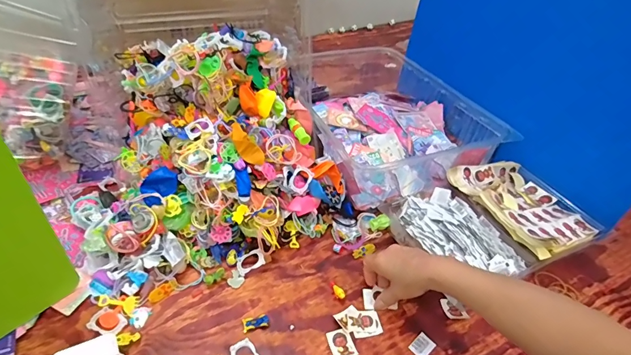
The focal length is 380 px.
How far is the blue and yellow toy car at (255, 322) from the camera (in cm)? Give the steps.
Opposite edges: (243, 326), (269, 319)
True span ≈ 3.7 cm
Span in the image = sqrt((269 - 243)^2 + (326 - 319)^2) = 27 px
Distance = focal length * true span / span in the image = 380 * 3.7 / 27 = 52.1 cm
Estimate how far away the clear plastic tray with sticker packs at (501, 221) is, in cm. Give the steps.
Opposite edges: (378, 208), (599, 225)
True span ≈ 37.0 cm
Span in the image = sqrt((599 - 378)^2 + (225 - 208)^2) = 222 px
Distance = focal length * true span / span in the image = 380 * 37.0 / 222 = 63.3 cm
